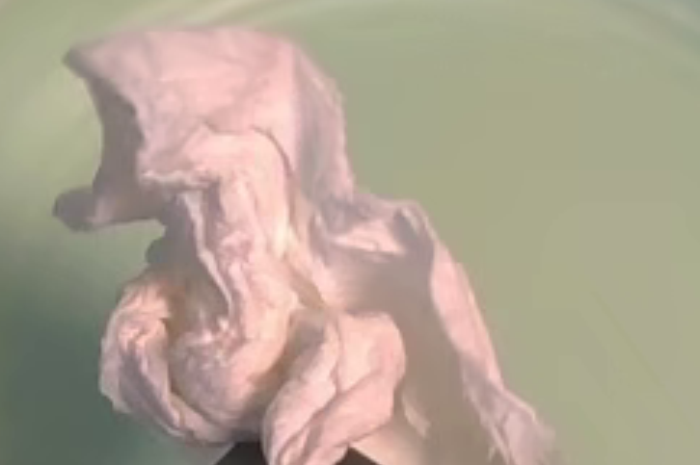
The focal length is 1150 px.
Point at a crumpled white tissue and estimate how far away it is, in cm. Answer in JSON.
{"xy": [282, 304], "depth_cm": 12.0}
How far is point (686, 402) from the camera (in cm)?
20.0
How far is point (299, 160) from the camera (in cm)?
12.2
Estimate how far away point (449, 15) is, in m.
0.222
